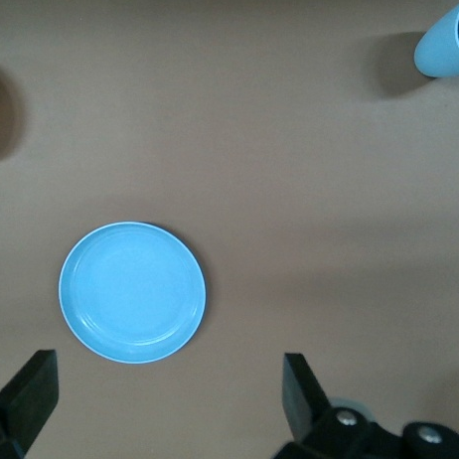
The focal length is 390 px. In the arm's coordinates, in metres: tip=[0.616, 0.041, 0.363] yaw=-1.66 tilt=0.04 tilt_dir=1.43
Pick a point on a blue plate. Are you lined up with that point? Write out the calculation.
Blue plate: at (132, 291)
Going straight down, the gripper lands at: (200, 235)
Offset right in the image ~ -0.095 m
Offset up in the image ~ -0.079 m
Image right, in the arm's axes = (cos(yaw), sin(yaw)) = (cos(-1.66), sin(-1.66)) = (-0.089, -0.996)
Image up, in the arm's axes = (-sin(yaw), cos(yaw)) = (0.996, -0.089)
Move = offset right * image right + offset up * image up = -0.095 * (-0.089, -0.996) + (-0.079) * (0.996, -0.089) = (-0.070, 0.102) m
Target = tip + move = (0.616, 0.041) + (-0.070, 0.102) = (0.546, 0.143) m
Distance to move = sqrt((-0.070)**2 + 0.102**2) = 0.124 m
Lined up (within 0.02 m)? 0.124 >= 0.02, so no
